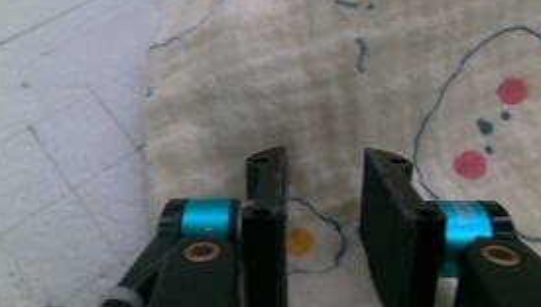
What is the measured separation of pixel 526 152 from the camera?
117 mm

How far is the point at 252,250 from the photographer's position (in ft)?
0.243

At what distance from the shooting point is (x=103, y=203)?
0.111 meters

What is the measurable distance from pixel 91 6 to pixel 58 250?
8.1 centimetres

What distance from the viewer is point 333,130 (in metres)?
0.107

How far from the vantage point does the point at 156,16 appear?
14.2 centimetres

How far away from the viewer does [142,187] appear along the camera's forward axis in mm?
114

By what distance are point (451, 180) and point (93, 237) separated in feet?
0.306

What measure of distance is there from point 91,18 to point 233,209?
0.094 metres

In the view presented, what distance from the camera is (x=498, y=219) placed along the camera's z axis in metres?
0.079

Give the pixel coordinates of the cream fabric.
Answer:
[418, 58]

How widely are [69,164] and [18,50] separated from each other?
0.145 ft

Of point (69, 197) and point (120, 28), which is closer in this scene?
point (69, 197)

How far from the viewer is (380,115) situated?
111mm

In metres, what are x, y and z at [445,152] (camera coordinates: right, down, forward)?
(0.048, 0.000, 0.115)

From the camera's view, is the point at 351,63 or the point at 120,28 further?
the point at 120,28

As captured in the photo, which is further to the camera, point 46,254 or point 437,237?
point 46,254

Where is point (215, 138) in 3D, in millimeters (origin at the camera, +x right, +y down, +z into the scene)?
(-13, -3, 102)
